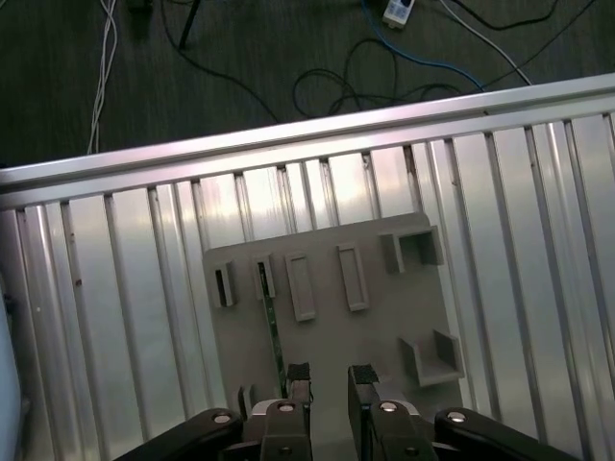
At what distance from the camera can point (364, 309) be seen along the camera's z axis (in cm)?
34.0

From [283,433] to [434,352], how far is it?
0.910 ft

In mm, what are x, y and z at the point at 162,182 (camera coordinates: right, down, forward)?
(-131, -49, 348)

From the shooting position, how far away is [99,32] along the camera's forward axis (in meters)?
1.174

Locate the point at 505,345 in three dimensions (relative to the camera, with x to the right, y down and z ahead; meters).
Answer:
(0.186, 0.102, 0.352)

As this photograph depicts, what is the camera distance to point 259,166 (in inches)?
13.77

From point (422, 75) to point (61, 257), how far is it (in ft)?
3.860

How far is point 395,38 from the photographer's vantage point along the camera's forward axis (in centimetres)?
120.8

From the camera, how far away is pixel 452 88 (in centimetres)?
120.6

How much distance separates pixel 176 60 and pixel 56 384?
109.7cm

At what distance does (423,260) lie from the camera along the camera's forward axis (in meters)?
0.341

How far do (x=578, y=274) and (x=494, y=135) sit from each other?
0.154 metres

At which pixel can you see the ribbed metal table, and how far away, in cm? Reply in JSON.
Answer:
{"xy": [116, 289], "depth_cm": 34.1}

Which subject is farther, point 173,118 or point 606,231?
point 173,118

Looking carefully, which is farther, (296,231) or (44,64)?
(44,64)

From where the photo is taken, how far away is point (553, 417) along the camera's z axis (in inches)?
13.82

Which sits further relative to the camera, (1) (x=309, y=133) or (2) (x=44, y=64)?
(2) (x=44, y=64)

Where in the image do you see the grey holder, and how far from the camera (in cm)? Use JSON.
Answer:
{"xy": [328, 289], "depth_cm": 33.9}

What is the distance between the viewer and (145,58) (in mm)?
1173
